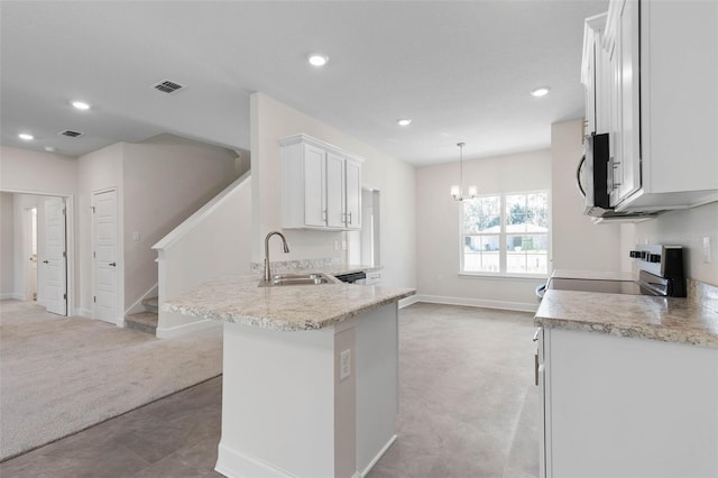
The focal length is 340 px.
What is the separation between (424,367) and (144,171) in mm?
4947

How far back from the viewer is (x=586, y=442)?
1200 millimetres

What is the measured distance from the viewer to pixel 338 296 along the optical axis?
1806 mm

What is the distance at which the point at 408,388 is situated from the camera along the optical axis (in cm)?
288

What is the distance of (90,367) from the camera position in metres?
3.39

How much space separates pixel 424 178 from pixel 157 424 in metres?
5.86

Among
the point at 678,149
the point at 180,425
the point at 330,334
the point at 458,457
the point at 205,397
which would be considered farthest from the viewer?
the point at 205,397

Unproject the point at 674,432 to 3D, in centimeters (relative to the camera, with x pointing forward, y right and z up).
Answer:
(108, 99, -61)

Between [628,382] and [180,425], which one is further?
[180,425]

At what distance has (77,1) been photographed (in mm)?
2102

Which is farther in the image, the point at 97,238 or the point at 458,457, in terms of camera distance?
the point at 97,238

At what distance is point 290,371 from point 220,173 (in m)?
5.53

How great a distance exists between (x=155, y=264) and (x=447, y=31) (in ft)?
17.0

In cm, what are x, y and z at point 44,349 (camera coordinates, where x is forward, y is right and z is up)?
(398, -364, -128)

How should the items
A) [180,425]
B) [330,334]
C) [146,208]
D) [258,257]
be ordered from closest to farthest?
1. [330,334]
2. [180,425]
3. [258,257]
4. [146,208]

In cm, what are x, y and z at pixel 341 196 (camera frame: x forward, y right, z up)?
(424, -21, 52)

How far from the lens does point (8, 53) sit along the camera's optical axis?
264cm

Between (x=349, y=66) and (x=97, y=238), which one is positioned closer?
(x=349, y=66)

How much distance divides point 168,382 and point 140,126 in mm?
3222

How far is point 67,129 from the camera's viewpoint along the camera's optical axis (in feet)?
14.7

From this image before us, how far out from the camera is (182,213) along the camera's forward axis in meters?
5.79

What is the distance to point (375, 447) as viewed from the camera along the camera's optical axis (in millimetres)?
1888

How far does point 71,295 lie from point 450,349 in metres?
6.23
